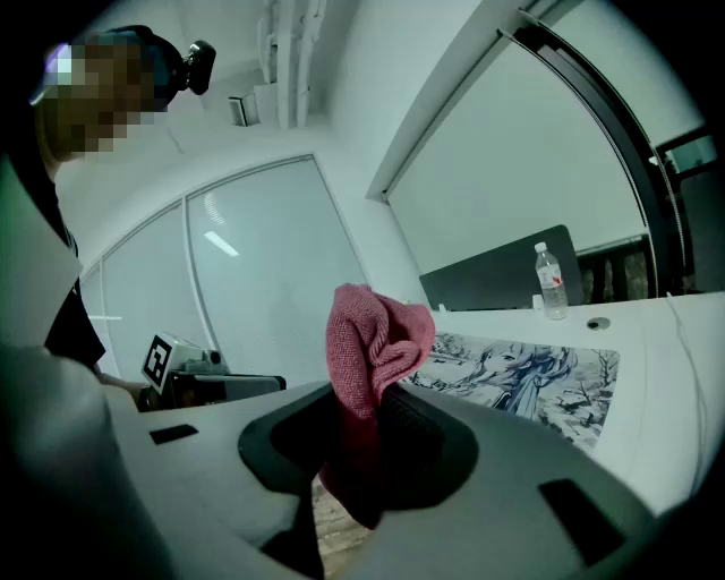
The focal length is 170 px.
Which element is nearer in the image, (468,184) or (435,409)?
(435,409)

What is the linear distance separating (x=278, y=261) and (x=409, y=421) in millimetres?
1285

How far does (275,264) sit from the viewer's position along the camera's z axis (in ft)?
3.761

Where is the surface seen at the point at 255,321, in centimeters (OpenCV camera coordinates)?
(-74.6, 19.1, 108.2)

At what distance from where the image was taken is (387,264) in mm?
1286

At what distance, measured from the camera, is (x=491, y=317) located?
1.955 feet

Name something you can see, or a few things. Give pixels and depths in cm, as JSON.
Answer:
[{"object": "bunched pink cloth", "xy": [375, 334], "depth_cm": 9.6}]

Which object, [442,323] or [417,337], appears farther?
[442,323]

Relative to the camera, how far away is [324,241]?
1235mm

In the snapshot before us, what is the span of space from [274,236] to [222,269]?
1.524ft

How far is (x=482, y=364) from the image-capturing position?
0.381m

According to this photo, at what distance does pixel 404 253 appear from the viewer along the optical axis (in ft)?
4.345

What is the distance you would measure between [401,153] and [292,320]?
131.1cm

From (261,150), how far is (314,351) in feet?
6.000

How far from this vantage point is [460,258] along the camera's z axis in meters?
0.911

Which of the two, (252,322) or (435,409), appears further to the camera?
(252,322)

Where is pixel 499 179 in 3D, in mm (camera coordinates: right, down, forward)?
(584, -488, 534)

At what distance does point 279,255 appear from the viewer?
3.794ft
